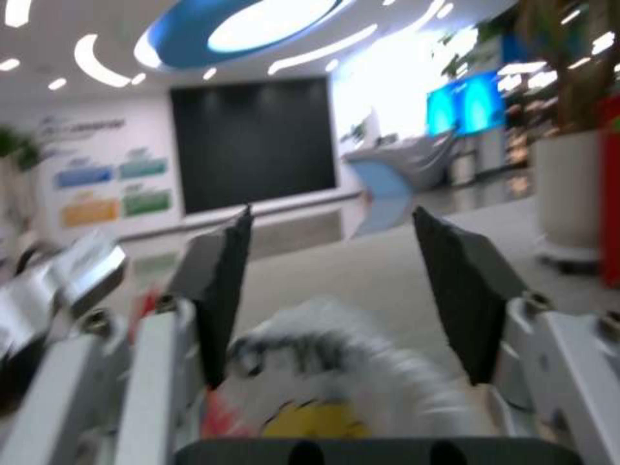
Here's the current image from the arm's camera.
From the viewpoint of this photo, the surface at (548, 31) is 1401 millimetres away.
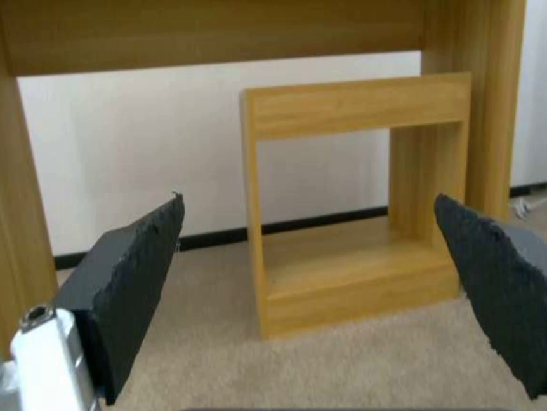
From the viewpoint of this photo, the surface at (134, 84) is 1202 millimetres away.
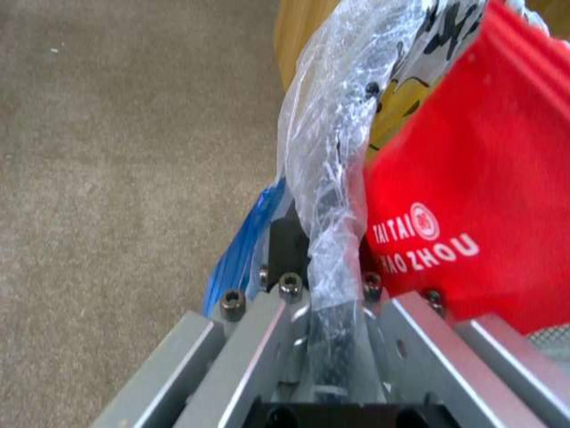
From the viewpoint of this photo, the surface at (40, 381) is 339 millimetres away.
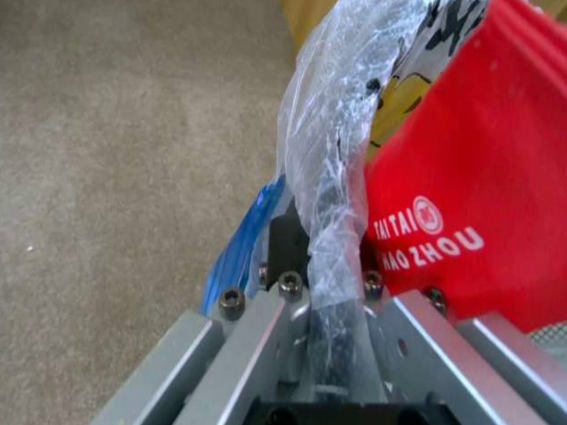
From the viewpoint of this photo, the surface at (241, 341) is 76 millimetres away.
